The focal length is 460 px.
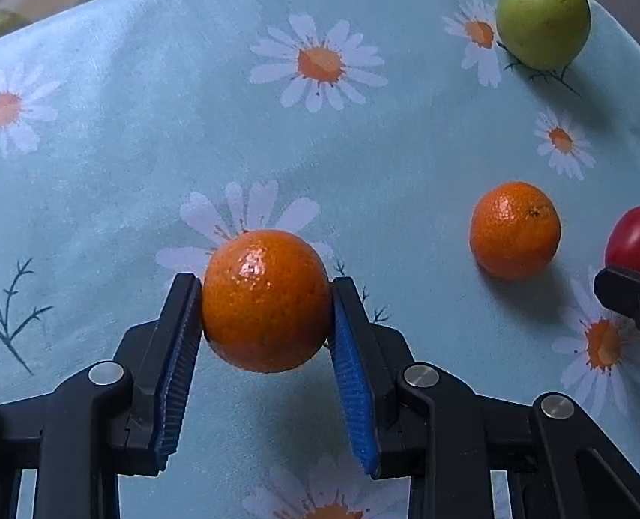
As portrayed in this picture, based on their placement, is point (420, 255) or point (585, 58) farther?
point (585, 58)

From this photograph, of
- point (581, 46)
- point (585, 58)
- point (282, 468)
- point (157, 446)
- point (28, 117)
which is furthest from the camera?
point (585, 58)

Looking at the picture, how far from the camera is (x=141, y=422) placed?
0.071 metres

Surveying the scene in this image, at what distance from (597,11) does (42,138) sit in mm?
304

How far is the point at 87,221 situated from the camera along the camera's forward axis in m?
0.156

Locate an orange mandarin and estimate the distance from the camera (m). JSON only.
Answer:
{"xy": [266, 301], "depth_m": 0.105}

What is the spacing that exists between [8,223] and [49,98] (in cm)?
6.1

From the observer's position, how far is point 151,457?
67 millimetres

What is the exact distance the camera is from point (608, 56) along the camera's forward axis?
8.31 inches

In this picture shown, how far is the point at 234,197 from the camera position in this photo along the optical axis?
169 millimetres

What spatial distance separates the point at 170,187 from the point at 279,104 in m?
0.058

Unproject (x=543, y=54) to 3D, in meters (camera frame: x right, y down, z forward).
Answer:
(0.115, -0.095, 0.195)

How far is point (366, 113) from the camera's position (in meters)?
0.191

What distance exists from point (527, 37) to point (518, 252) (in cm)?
11.5

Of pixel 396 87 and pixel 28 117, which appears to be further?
pixel 396 87

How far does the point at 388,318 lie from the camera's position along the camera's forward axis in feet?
0.539

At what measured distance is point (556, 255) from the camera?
18.4 cm

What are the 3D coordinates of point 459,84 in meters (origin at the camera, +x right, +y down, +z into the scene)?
(0.069, -0.081, 0.205)
